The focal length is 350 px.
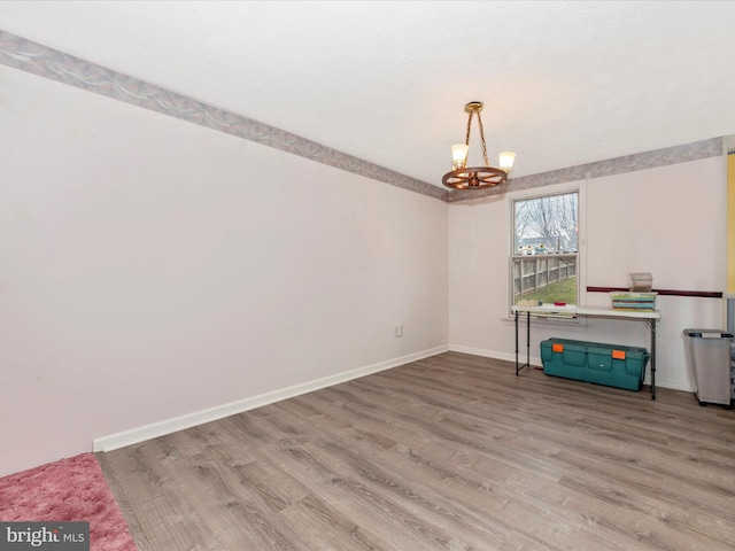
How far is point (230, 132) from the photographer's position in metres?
3.11

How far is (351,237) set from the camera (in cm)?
416

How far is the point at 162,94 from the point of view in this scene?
2.74 metres

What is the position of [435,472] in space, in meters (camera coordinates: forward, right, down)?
(2.20, 0.43, 1.23)

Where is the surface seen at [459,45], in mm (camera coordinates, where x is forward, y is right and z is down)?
(2186, 572, -1425)

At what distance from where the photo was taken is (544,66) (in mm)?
2393

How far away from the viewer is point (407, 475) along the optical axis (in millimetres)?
2164

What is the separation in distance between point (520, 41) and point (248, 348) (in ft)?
10.2

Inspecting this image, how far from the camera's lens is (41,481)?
206 cm

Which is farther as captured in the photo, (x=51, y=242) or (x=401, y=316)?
(x=401, y=316)

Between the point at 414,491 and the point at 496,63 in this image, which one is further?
the point at 496,63

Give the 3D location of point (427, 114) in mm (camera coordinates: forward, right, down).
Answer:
(3078, 525, -1406)

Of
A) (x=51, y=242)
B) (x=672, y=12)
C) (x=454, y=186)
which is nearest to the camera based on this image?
(x=672, y=12)

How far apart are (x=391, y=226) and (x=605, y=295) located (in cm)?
273

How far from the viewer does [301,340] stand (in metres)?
3.65

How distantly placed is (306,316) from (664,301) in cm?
391

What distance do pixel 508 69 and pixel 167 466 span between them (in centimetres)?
347

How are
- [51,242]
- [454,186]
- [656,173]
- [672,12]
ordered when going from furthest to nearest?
[656,173] > [454,186] > [51,242] > [672,12]

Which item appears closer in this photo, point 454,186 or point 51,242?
point 51,242

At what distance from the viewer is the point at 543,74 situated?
2490mm

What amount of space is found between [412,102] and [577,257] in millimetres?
3047

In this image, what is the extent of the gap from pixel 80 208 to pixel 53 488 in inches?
67.2

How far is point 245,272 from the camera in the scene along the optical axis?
3205 mm
